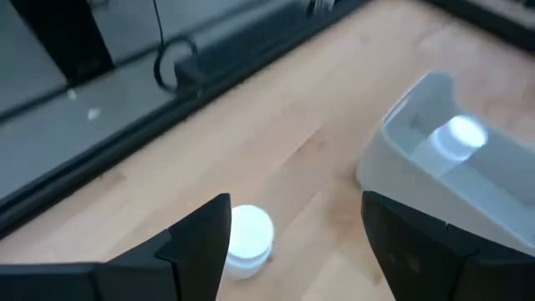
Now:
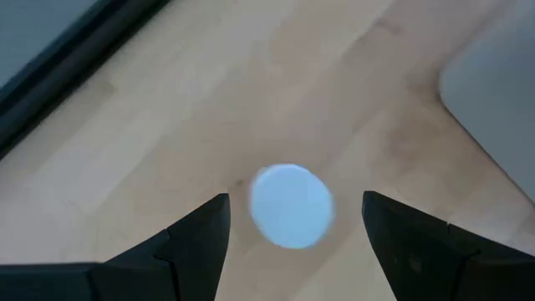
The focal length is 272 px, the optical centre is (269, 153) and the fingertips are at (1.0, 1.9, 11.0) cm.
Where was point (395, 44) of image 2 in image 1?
[322, 153]
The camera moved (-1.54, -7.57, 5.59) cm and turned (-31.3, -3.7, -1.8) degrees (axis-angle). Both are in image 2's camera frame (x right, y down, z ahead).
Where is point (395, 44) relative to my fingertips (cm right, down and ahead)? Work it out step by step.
Same point in image 1: (322, 153)
Lens distortion: small
Without the rotation = (322, 153) rotated by (31.3, 3.7, 1.8) degrees = (354, -11)
Parallax in y = -11 - 44 = -55 px
Pixels from centre = -11 - 153 = -164 px
Depth = (focal length × move down - pixels from centre × move ahead) / parallax = (272 × (-7.57) - (-164) × 5.59) / (-55) = (-2059.04 - (-916.76)) / (-55) = -1142.28 / (-55) = 20.8 cm
Right of the camera ≈ 9.7 cm
Down from the camera ≈ -8.4 cm
Offset = (right, down, depth) - fingertips = (9.7, -8.4, 20.8) - (1.0, 1.9, 11.0) = (8.7, -10.3, 9.8) cm
Between the fingers? no
